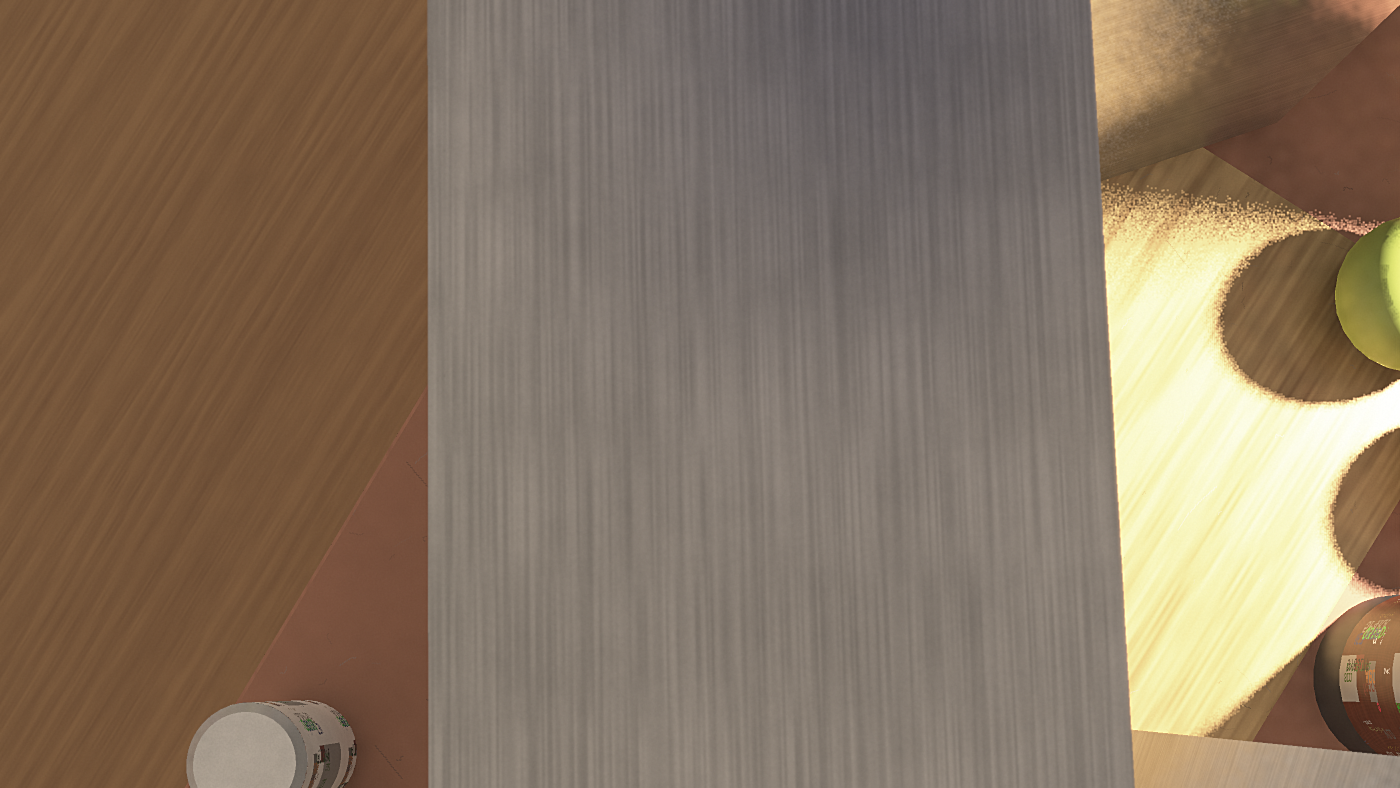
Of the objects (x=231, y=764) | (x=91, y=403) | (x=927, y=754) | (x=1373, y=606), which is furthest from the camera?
(x=91, y=403)

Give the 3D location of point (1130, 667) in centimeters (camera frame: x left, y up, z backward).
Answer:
(-22.0, -14.0, -97.1)

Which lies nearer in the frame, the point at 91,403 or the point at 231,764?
the point at 231,764

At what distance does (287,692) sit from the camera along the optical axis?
38.09 inches

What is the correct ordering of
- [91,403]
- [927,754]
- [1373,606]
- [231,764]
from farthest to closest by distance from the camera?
[91,403]
[1373,606]
[231,764]
[927,754]

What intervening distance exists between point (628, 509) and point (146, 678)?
124.9 centimetres

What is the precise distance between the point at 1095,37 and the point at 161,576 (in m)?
1.116

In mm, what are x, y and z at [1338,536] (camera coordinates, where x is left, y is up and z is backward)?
(-330, -74, -982)

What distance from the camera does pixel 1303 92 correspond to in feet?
3.138

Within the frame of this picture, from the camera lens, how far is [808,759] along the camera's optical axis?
44.1cm

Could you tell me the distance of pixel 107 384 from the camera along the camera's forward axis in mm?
1634

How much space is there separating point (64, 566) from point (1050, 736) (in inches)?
52.13

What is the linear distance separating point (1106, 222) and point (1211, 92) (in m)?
0.135

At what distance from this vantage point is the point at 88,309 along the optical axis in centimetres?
164.4

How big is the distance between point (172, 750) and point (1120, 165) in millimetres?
986

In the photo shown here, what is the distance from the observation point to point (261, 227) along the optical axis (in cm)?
165.5

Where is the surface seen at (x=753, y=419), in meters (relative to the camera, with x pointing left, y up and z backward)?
(-0.013, -0.006, -0.453)

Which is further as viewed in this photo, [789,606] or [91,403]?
[91,403]

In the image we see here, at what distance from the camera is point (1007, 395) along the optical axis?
1.491 ft

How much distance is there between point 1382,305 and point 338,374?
95.4 centimetres

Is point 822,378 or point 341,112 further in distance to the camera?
point 341,112

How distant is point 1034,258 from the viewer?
459 millimetres

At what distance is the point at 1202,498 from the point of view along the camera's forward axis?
3.229 feet
